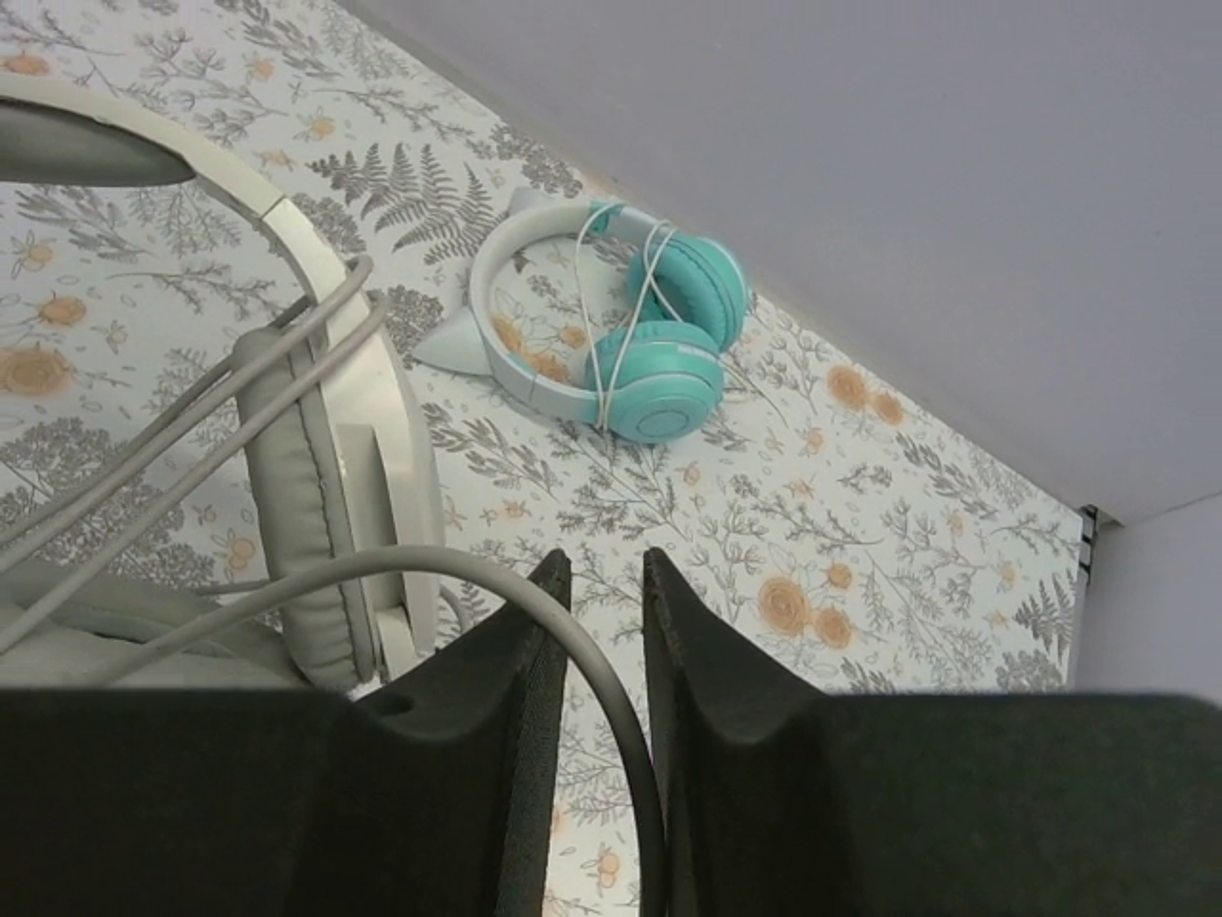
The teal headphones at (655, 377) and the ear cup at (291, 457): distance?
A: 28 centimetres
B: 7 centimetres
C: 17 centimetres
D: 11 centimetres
A
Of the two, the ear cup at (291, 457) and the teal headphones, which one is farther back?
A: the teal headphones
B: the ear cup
A
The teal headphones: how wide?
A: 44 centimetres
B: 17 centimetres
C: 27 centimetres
B
